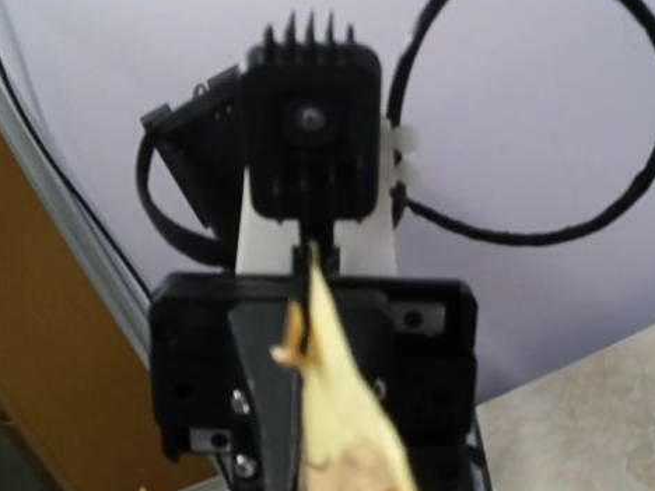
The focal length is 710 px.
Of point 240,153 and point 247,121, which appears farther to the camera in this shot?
point 240,153

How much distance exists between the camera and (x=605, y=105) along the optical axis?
0.70 meters

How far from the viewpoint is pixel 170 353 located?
0.685 feet

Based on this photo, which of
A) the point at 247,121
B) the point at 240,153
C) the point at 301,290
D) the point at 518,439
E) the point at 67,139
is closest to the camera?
the point at 247,121

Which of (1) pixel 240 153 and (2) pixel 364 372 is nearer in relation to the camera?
(2) pixel 364 372

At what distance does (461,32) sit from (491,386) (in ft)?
1.31

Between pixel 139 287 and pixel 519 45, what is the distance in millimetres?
485

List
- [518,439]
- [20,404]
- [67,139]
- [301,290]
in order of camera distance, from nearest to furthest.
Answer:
[301,290] < [518,439] < [67,139] < [20,404]

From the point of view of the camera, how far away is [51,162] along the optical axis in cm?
74.1

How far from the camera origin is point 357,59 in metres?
0.17

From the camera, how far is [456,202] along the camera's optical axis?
745 millimetres

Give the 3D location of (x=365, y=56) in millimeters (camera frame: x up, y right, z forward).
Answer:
(45, 9, 167)

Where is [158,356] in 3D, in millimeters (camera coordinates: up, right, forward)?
(-33, -50, 209)

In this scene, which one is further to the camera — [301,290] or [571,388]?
[571,388]

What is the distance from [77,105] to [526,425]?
22.57 inches

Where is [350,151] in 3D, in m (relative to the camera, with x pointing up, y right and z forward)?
(0.024, 0.006, 0.181)

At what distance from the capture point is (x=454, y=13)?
681 millimetres

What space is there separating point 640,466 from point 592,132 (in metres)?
0.34

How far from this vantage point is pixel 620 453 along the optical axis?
57.3 centimetres

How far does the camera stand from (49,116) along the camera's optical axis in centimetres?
74.5

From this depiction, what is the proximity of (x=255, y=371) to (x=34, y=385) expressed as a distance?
5.009 ft

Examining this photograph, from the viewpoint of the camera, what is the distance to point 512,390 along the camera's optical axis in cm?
75.2

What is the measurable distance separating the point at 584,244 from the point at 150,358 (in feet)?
2.08
